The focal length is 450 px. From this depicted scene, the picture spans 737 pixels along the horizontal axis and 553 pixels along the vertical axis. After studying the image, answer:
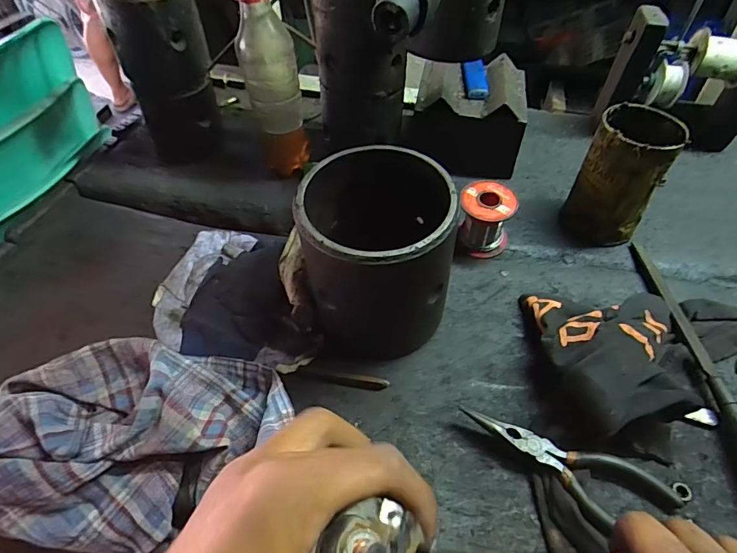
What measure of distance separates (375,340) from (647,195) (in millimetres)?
285

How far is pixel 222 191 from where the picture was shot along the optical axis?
505 mm

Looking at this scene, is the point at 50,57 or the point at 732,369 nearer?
the point at 732,369

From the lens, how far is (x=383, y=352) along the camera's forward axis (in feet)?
1.190

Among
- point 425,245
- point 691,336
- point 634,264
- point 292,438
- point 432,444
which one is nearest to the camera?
point 292,438

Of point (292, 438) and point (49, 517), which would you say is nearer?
point (292, 438)

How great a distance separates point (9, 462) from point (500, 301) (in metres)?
0.371

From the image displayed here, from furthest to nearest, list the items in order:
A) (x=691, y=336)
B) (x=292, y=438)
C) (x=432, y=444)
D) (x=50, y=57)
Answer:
(x=50, y=57)
(x=691, y=336)
(x=432, y=444)
(x=292, y=438)

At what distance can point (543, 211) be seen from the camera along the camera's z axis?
19.01 inches

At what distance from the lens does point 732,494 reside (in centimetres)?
28.7

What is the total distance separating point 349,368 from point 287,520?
8.11 inches

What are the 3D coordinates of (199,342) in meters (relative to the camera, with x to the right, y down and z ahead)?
(-0.140, 0.056, 0.383)

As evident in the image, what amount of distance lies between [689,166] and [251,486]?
0.632 metres

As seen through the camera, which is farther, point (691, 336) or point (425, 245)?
point (691, 336)

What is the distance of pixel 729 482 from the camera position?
29.3cm

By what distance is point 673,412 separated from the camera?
302 millimetres

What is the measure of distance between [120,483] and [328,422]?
0.167 meters

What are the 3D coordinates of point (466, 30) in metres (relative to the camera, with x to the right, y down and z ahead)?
(0.078, -0.194, 0.355)

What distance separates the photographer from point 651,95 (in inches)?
20.45

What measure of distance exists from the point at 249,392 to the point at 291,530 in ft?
0.671

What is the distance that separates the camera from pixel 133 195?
1.659 ft

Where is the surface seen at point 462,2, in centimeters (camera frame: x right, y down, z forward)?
(7.2, -20.6, 34.0)

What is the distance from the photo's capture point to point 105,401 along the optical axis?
0.335 m
